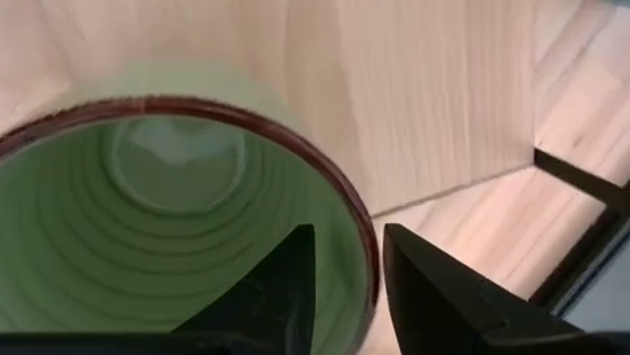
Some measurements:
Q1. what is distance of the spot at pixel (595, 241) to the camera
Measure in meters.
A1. Close to 0.327 m.

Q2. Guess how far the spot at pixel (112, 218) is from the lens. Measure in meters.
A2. The spot at pixel (112, 218) sits about 0.163 m away.

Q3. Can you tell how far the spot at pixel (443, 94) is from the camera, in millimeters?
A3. Maybe 202 mm.

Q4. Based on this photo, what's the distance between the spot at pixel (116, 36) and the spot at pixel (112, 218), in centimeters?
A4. Around 6.8 cm, point to point.

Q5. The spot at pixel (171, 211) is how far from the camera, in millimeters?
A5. I'd say 190 mm.

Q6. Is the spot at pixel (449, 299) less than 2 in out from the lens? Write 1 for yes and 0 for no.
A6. 0

